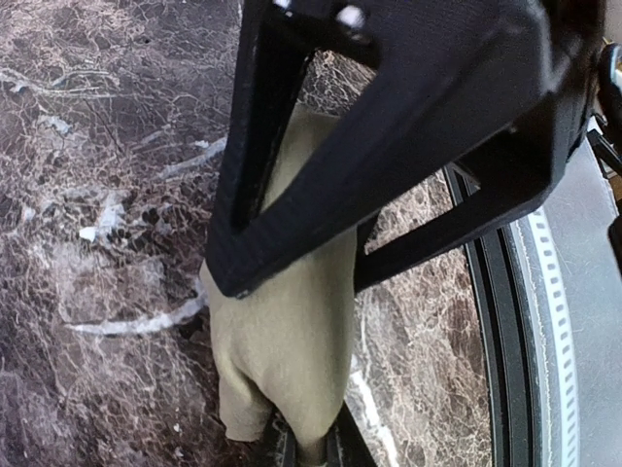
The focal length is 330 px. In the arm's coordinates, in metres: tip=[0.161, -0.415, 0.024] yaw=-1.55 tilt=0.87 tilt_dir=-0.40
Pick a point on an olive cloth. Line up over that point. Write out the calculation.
Olive cloth: at (282, 341)
Where the gripper would land: (292, 405)
Offset right in the image ≈ -0.018 m
Offset up in the image ≈ 0.022 m
Image right, in the arm's axes = (cos(yaw), sin(yaw)) = (cos(-1.55), sin(-1.55)) = (0.021, -1.000)
Image up, in the arm's axes = (-sin(yaw), cos(yaw)) = (1.000, 0.021)
Move = offset right × image right + offset up × image up = -0.018 × (0.021, -1.000) + 0.022 × (1.000, 0.021) = (0.022, 0.018) m
Goal = tip + move = (0.161, -0.415) + (0.022, 0.018) = (0.183, -0.397) m
Length of the move = √(0.022² + 0.018²) = 0.028 m
Lined up before moving (within 0.02 m)? 0.028 ≥ 0.02, so no
